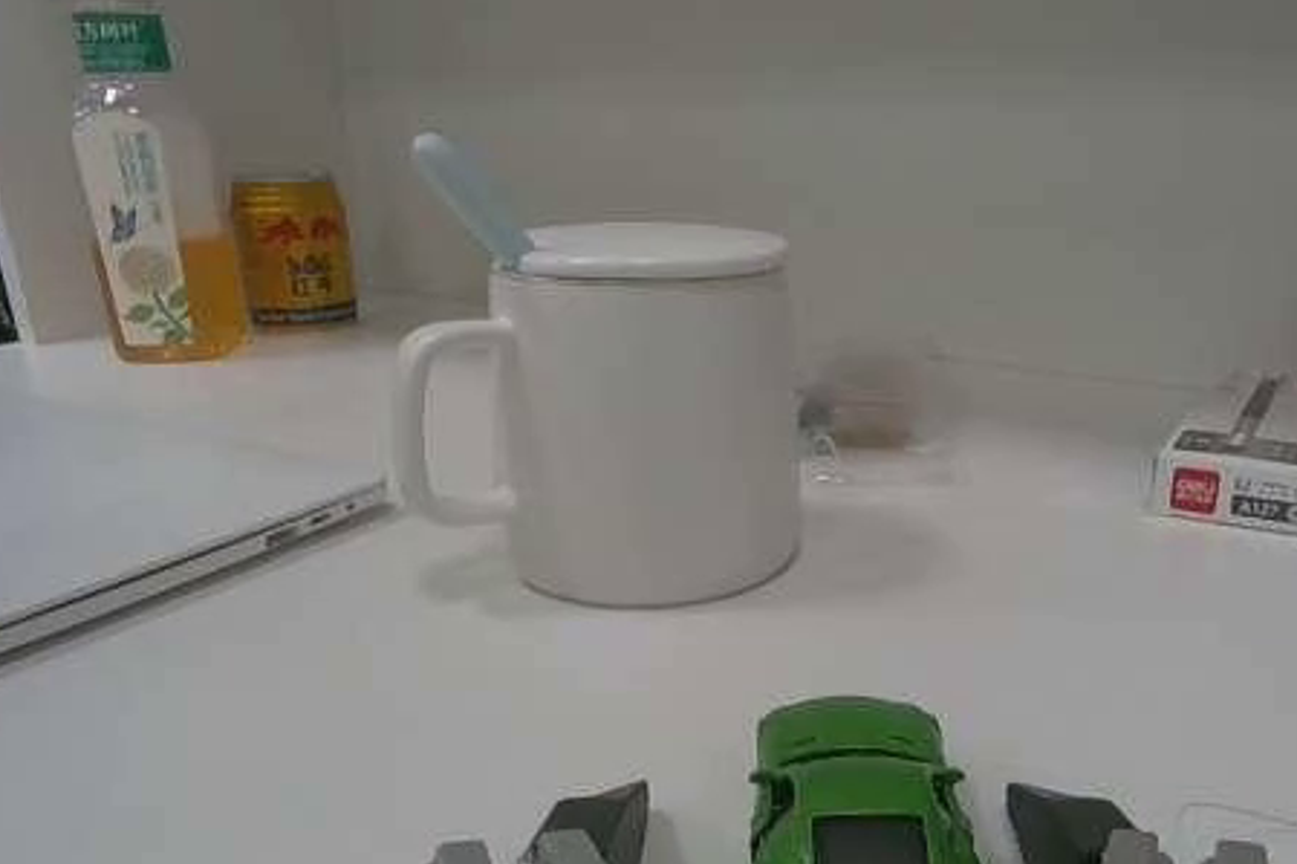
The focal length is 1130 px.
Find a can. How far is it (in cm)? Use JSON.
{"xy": [296, 249], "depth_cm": 65.8}
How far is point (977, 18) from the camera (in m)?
0.537
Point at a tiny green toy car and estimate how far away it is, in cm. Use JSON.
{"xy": [865, 801], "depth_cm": 19.0}
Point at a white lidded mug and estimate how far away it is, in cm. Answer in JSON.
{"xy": [636, 405], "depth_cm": 29.7}
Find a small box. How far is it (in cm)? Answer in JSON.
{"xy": [1258, 452], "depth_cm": 37.3}
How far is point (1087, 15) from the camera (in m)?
0.510
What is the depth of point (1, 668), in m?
0.285
